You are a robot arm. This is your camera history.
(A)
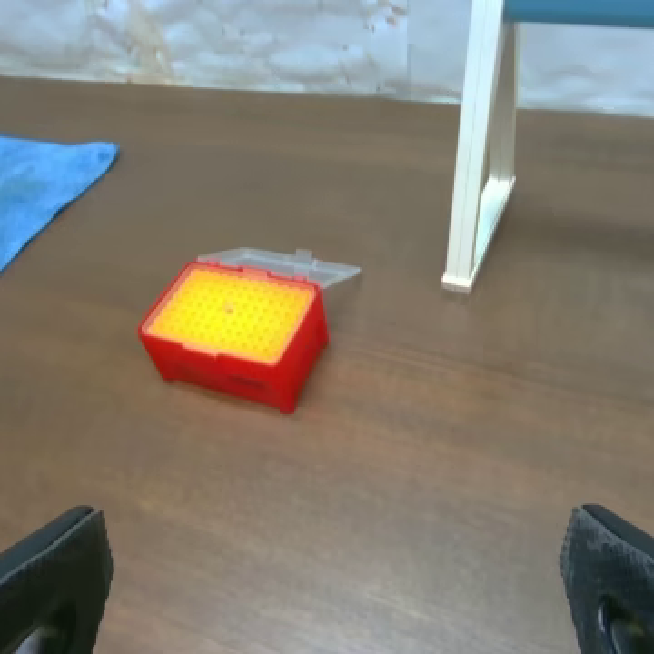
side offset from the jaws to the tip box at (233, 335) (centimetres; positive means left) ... 8.0
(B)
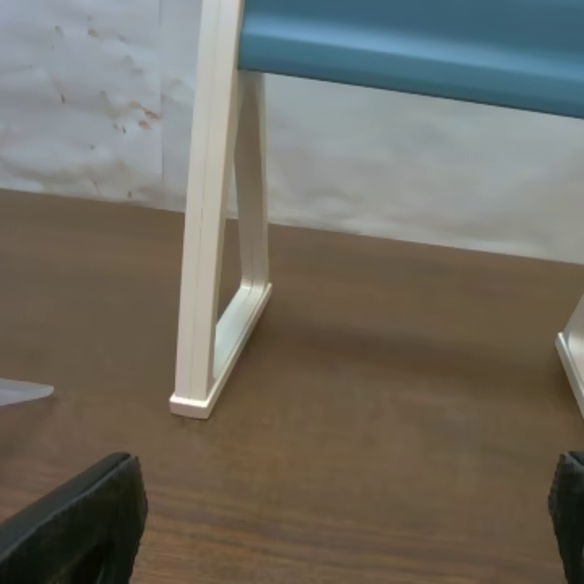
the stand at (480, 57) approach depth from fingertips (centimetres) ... 23.3
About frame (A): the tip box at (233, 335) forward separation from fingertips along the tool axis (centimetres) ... 31.4
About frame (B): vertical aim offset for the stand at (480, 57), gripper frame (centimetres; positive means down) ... -5.5
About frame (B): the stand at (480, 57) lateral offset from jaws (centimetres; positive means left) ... -6.5
